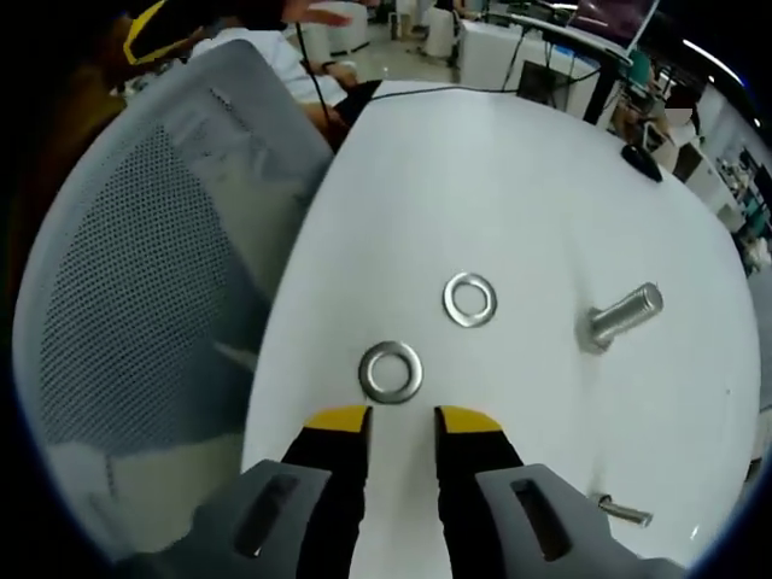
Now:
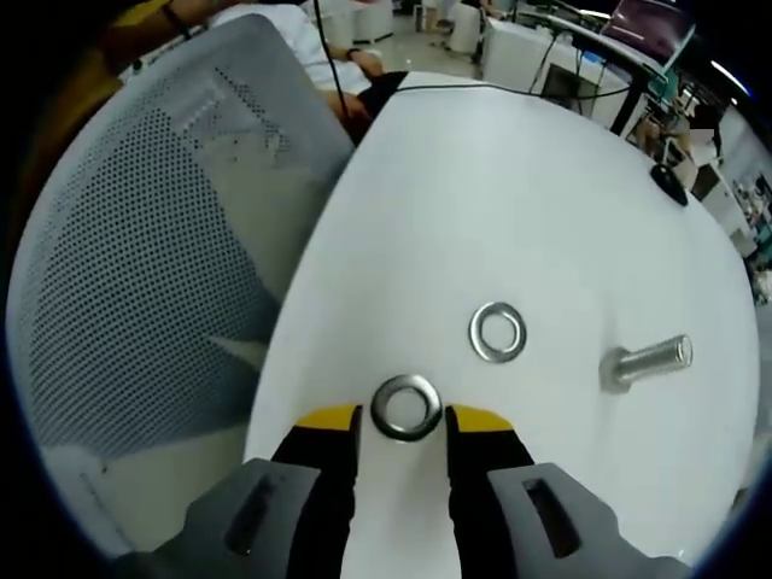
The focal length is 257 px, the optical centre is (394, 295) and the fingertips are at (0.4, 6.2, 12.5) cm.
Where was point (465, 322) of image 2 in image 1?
[438, 292]
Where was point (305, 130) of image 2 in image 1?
[288, 141]
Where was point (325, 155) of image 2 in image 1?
[307, 162]
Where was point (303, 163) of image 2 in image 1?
[288, 170]
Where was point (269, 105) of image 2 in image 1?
[256, 120]
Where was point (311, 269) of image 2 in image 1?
[301, 261]
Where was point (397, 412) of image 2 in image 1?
[381, 376]
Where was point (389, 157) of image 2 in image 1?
[365, 159]
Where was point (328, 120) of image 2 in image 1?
[309, 130]
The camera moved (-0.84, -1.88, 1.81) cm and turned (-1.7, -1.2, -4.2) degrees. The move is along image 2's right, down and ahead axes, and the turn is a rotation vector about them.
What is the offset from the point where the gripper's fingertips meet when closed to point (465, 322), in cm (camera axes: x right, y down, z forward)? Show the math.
In image 1: (438, 292)
Lens distortion: small
Corrected for the turn = (438, 292) rotated by (1.7, 1.2, 4.2) degrees = (444, 288)
Disparity in y = 288 − 322 = -34 px
Pixels from centre = 288 − 295 = -7 px
Depth = (focal length × move down − pixels from centre × move ahead) / disparity = (257 × (-1.88) − (-7) × 1.81) / (-34) = (-483.16 − (-12.67)) / (-34) = -470.49 / (-34) = 13.8 cm
Right of the camera = (x − centre x) × depth / focal length = (465 − 394) × 13.8 / 257 = 3.8 cm
Down from the camera = (y − centre y) × depth / focal length = (322 − 295) × 13.8 / 257 = 1.4 cm
From the fingertips = (right, down, depth) − fingertips = (3.8, 1.4, 13.8) − (0.4, 6.2, 12.5) = (3.4, -4.8, 1.3) cm
Would closing now pinch that exact spot? no
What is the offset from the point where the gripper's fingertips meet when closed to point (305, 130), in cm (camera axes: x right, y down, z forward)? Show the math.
In image 1: (288, 141)
Lens distortion: too large to triangulate
Estimated depth ≈ 16.4 cm
Right of the camera ≈ -7.0 cm
Down from the camera ≈ -13.0 cm
From the fingertips = (right, down, depth) − fingertips = (-7.0, -13.0, 16.4) − (0.4, 6.2, 12.5) = (-7.4, -19.2, 3.9) cm
Would closing now pinch that exact spot? no
